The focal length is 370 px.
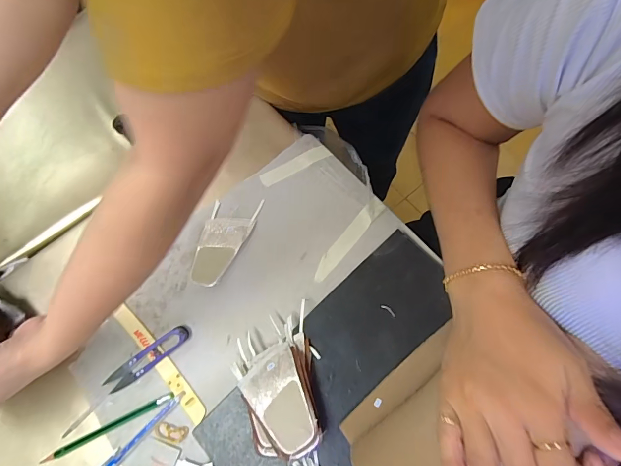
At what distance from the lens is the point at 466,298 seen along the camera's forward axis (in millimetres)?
278

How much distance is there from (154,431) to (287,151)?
357 millimetres

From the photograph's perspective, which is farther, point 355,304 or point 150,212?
point 355,304

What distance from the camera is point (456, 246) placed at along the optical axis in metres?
0.31

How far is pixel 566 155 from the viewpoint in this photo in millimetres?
217

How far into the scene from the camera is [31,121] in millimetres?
554

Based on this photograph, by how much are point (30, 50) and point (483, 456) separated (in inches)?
22.51

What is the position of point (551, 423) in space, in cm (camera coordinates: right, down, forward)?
(14.1, 11.1, 21.8)

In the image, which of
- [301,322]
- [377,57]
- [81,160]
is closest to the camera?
[301,322]

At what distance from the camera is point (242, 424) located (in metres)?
0.38

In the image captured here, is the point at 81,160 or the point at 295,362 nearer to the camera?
the point at 295,362

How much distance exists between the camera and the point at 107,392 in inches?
16.16

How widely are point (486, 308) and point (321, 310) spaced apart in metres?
0.18

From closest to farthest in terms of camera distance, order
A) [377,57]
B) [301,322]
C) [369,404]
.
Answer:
[369,404] → [301,322] → [377,57]

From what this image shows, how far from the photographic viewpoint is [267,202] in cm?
47.7

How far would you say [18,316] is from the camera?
427 millimetres

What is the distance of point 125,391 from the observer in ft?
1.34

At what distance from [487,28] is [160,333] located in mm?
427

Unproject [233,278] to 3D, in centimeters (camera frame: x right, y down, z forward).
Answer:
(-9.2, 5.5, 44.8)

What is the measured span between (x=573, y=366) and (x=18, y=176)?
0.65 meters

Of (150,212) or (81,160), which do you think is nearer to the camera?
(150,212)

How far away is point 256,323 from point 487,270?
25.5cm

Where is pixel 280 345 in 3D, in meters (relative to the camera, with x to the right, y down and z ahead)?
(-0.031, 0.116, 0.387)
